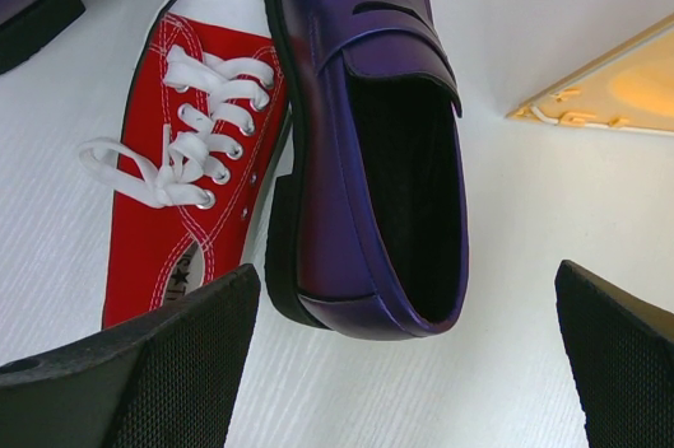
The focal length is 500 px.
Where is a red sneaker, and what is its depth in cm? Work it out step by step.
Position in the image: (204, 119)
Edges: (79, 155), (283, 126)
Size in the image = √((283 - 79)² + (155 - 126)²) = 206 px
Real size ≈ 10.8 cm
Depth = focal length × real size / size in the image = 500 × 10.8 / 206 = 26.2 cm
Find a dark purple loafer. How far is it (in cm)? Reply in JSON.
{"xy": [368, 252], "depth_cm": 21.6}
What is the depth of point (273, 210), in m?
0.282
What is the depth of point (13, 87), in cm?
28.3
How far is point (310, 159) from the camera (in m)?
0.248
